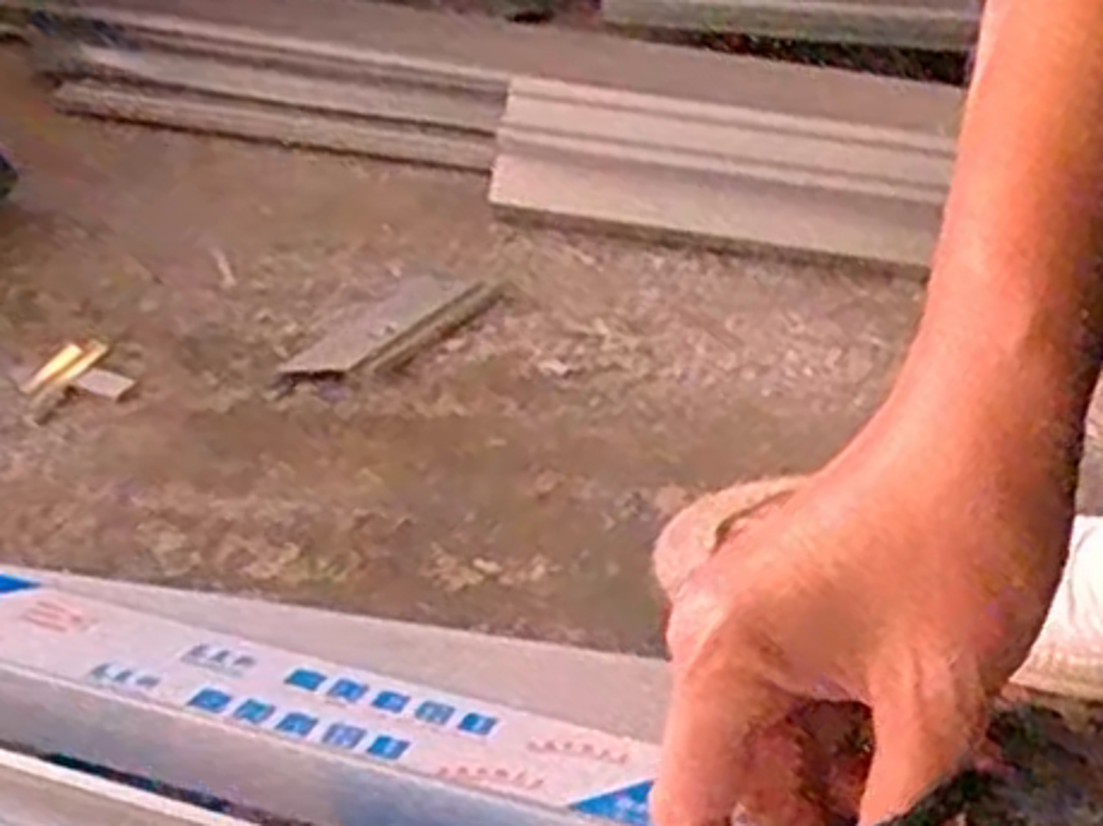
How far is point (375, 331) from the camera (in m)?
0.651
